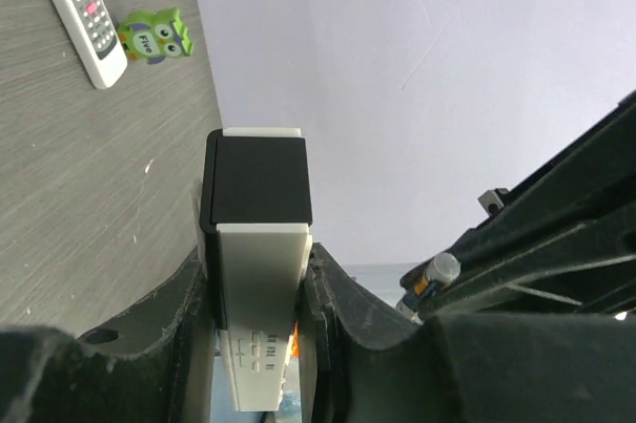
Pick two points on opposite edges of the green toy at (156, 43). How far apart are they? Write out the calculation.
Physical span ≈ 5.1 cm
Edges: (149, 12), (160, 61)
Span in the image = √((160 − 149)² + (61 − 12)²) = 50 px
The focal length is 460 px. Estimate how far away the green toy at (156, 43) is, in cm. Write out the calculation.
Depth = focal length × physical span / span in the image = 460 × 5.1 / 50 = 46.9 cm
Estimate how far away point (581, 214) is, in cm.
17.6
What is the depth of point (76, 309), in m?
0.378
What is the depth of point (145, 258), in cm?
49.9
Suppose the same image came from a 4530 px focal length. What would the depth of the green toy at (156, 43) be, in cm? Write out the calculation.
Depth = focal length × physical span / span in the image = 4530 × 5.1 / 50 = 462.1 cm
